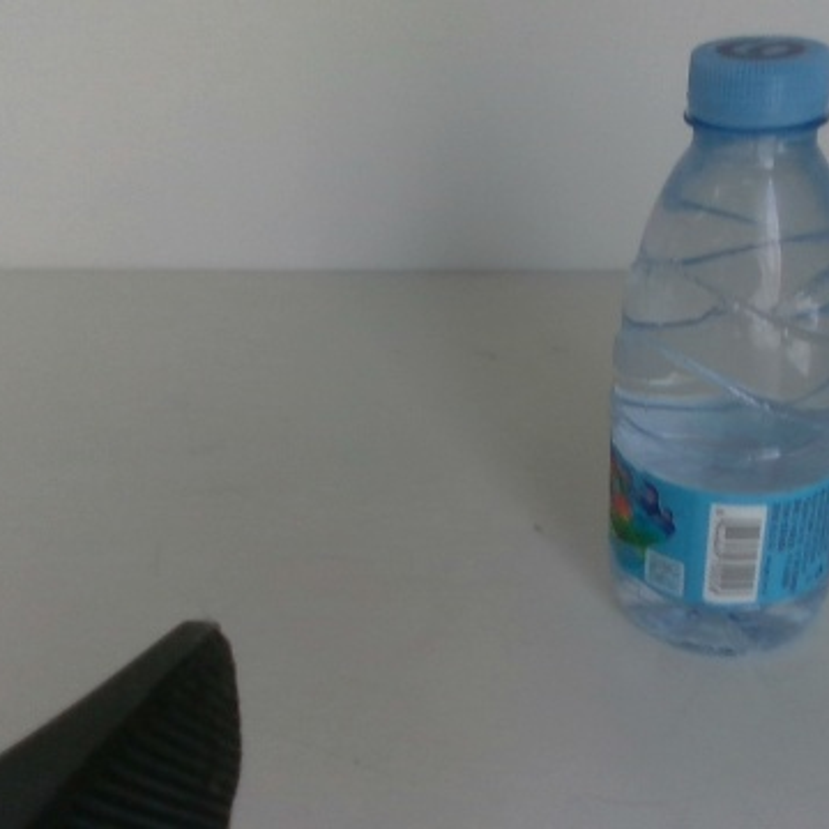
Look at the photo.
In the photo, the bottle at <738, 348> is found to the right of the gripper.
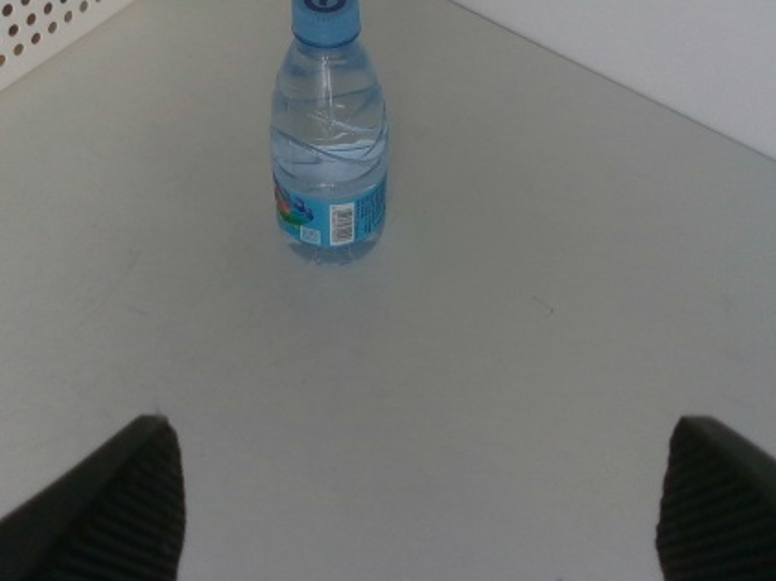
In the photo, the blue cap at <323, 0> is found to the left of the gripper.
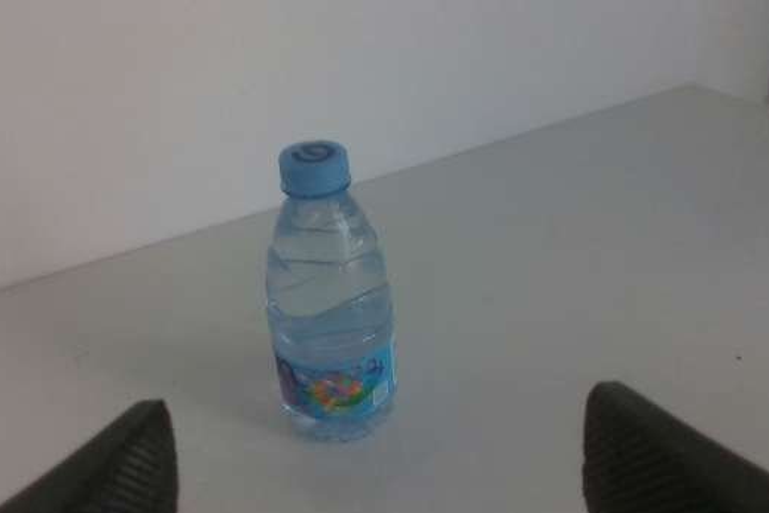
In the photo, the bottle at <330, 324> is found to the left of the gripper.
